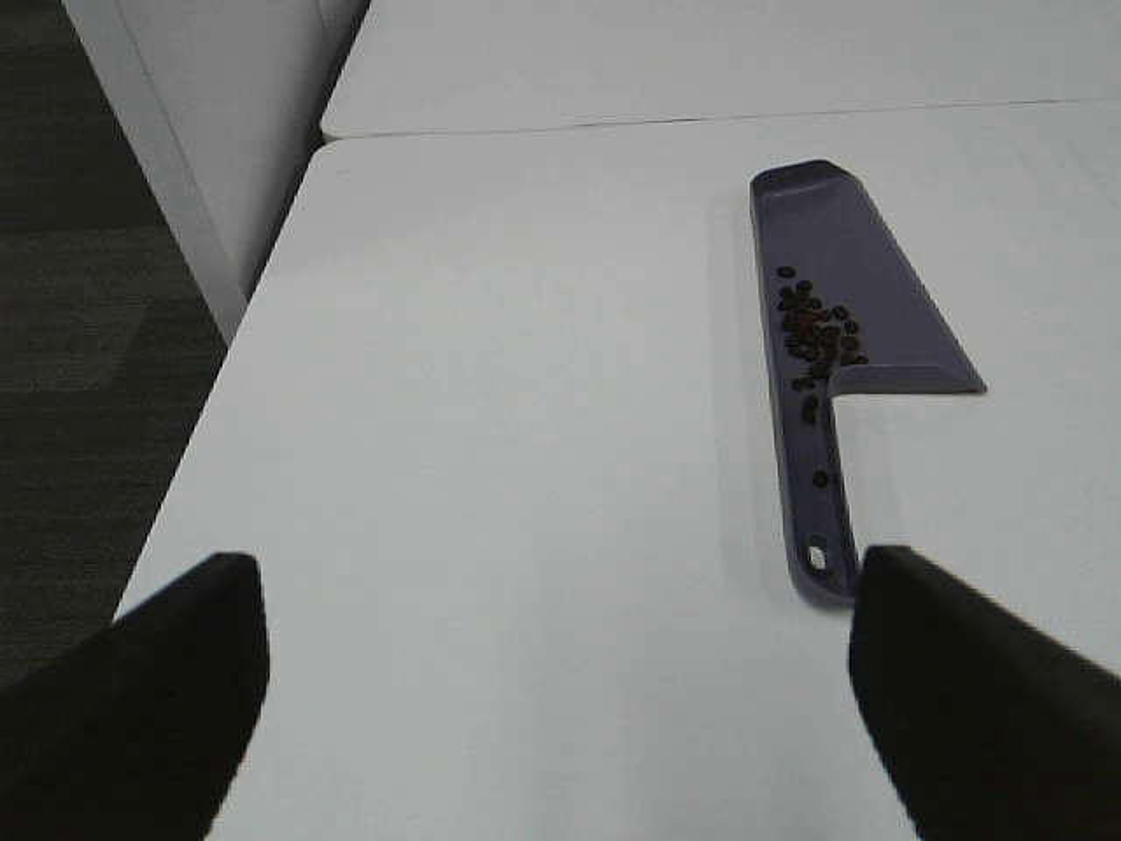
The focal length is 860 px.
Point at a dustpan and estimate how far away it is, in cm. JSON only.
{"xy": [874, 289], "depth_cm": 55.9}
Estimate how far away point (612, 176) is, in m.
0.67
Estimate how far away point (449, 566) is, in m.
0.44
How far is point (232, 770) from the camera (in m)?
0.11
